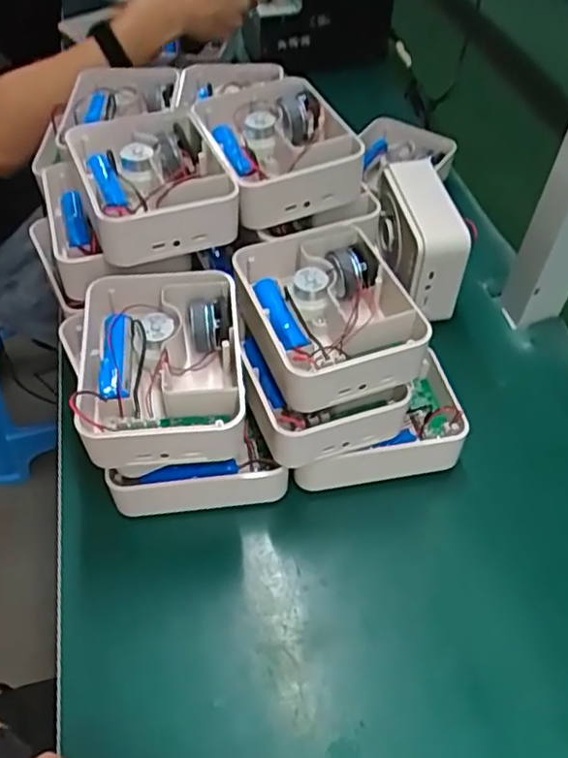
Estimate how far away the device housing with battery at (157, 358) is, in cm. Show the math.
Edges: (157, 273), (157, 465)
Actual size: about 12.5 cm
Size in the image = 465 - 273 = 192 px
Focal length: about 650 px
Depth = focal length * actual size / size in the image = 650 * 12.5 / 192 = 42.3 cm
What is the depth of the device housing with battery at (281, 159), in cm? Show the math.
Edges: (259, 83), (314, 215)
Actual size: about 11.1 cm
Size in the image = sqrt((314 - 259)^2 + (215 - 83)^2) = 143 px
Depth = focal length * actual size / size in the image = 650 * 11.1 / 143 = 50.5 cm
